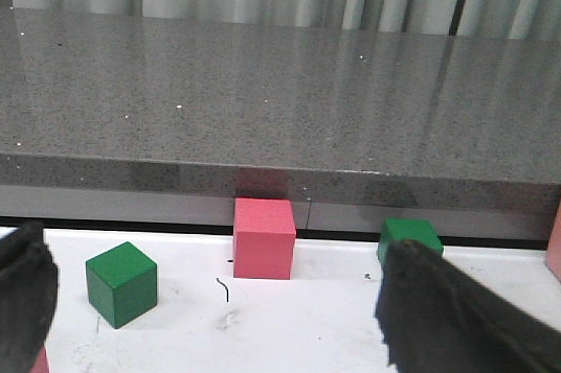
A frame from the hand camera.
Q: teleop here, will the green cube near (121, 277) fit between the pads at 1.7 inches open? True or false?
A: false
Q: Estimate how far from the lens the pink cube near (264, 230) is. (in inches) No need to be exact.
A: 20 inches
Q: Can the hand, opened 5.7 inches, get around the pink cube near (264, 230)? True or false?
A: true
